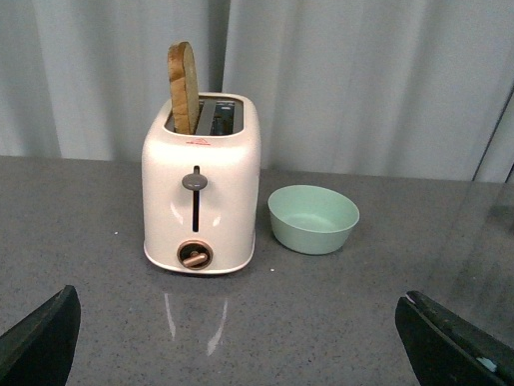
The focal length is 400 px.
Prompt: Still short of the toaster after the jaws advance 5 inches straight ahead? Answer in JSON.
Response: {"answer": true}

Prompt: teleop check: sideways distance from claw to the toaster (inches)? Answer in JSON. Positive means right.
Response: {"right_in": -0.3}

